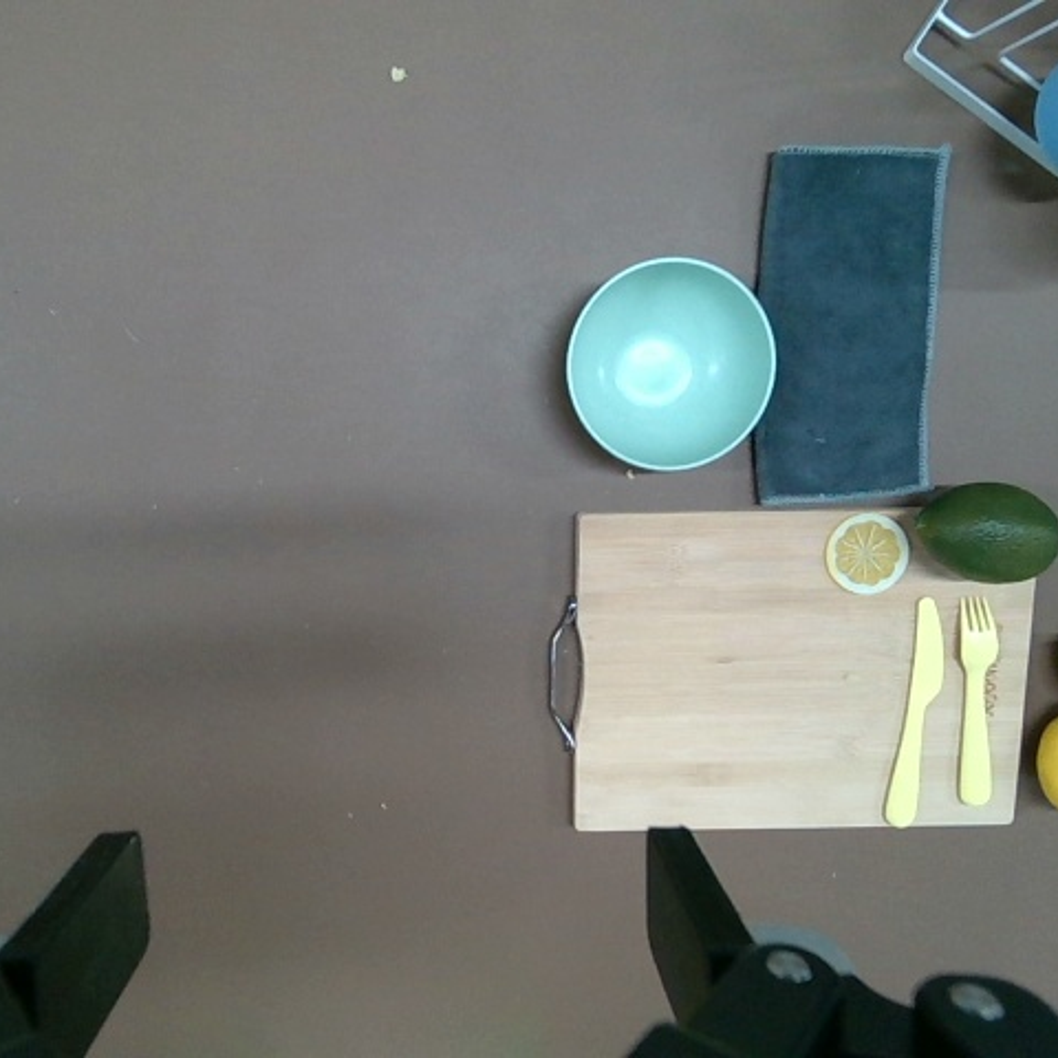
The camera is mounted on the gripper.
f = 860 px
Planning a pinch grasp on the mint-green bowl at x=673, y=358: how wide is it? (Unit: m) Tell me briefly.
Answer:
Side to side, the width of the mint-green bowl at x=673, y=358 is about 0.131 meters.
Estimate how far from the lens the lemon slice at x=869, y=549 is. (Unit: m) Tell me briefly.
Answer:
The distance between the lens and the lemon slice at x=869, y=549 is 0.597 meters.
how wide would u say the lemon slice at x=869, y=549 is
(Unit: m) Tell me briefly.
Answer:
The lemon slice at x=869, y=549 is roughly 0.058 meters across.
Depth to the yellow plastic fork at x=975, y=618, please. (Unit: m) Tell me briefly.
Answer:
The camera sees the yellow plastic fork at x=975, y=618 at a depth of 0.604 meters.
